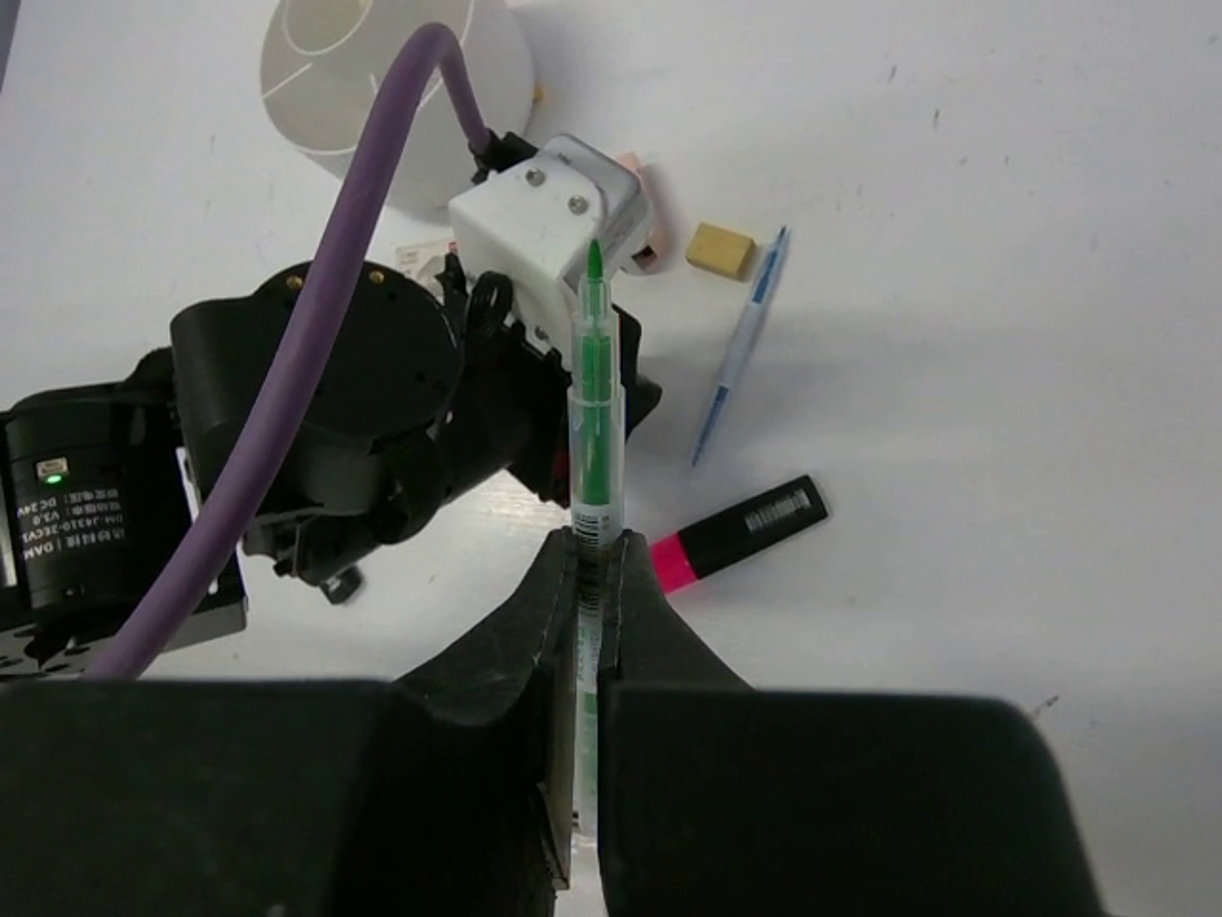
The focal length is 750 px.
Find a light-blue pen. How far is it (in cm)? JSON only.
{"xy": [753, 316], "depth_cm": 40.1}
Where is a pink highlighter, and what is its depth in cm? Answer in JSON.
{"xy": [732, 535], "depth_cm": 37.6}
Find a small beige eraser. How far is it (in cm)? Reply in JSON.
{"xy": [718, 249], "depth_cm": 40.5}
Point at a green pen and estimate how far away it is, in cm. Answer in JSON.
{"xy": [596, 396], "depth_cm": 12.8}
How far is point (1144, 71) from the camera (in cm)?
35.4
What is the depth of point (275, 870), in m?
0.029
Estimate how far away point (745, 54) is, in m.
0.430
